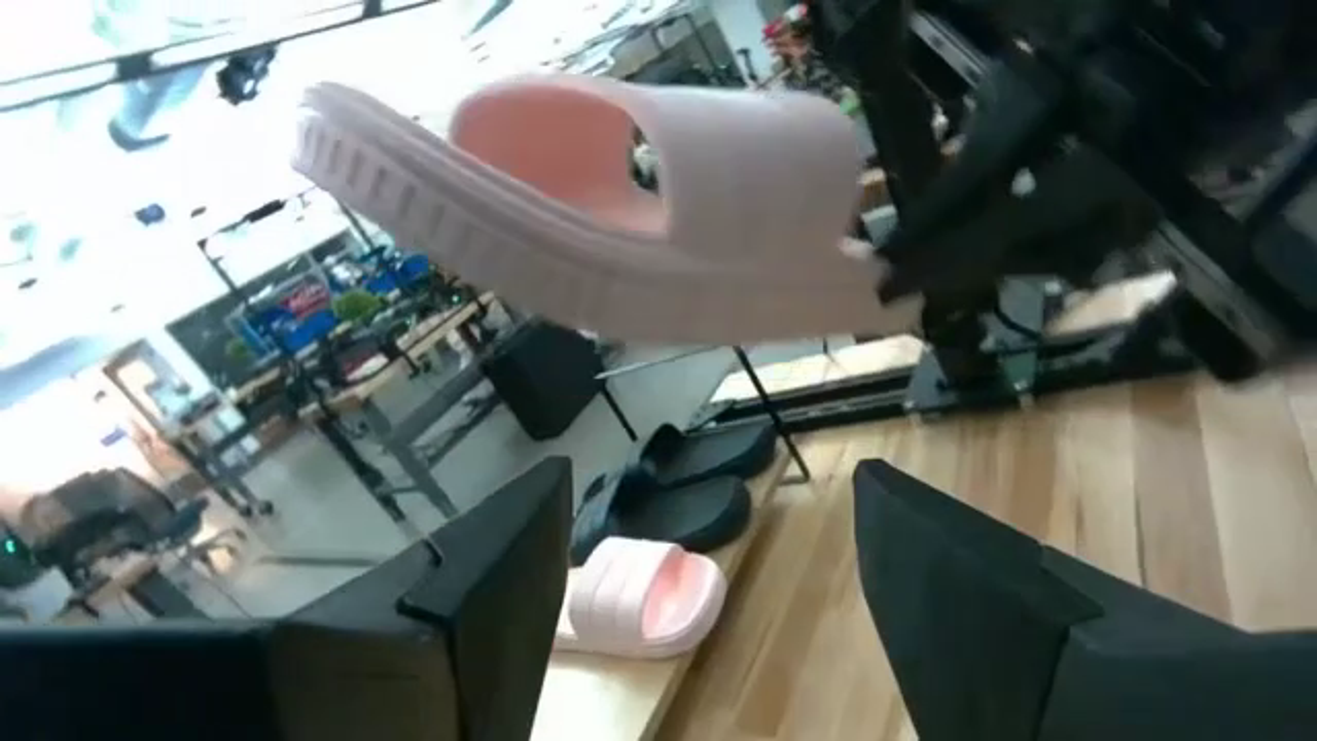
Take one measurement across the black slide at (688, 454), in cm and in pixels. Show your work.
True span ≈ 14.9 cm
Edge pixels: (640, 456), (772, 453)
Span in the image = √((772 - 640)² + (456 - 453)²) = 132 px
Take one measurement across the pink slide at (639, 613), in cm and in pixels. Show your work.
True span ≈ 9.7 cm
Edge pixels: (635, 658), (648, 541)
Span in the image = √((648 - 635)² + (658 - 541)²) = 118 px
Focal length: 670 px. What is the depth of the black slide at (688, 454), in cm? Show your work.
Depth = focal length · true span / span in the image = 670 · 14.9 / 132 = 75.6 cm
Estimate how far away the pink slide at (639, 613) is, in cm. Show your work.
Depth = focal length · true span / span in the image = 670 · 9.7 / 118 = 55.1 cm
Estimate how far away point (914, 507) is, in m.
0.084
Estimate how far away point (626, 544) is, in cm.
60.0
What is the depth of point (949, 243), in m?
0.217
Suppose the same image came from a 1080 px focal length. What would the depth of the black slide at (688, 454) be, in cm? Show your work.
Depth = focal length · true span / span in the image = 1080 · 14.9 / 132 = 121.9 cm
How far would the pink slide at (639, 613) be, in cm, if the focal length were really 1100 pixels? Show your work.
Depth = focal length · true span / span in the image = 1100 · 9.7 / 118 = 90.4 cm
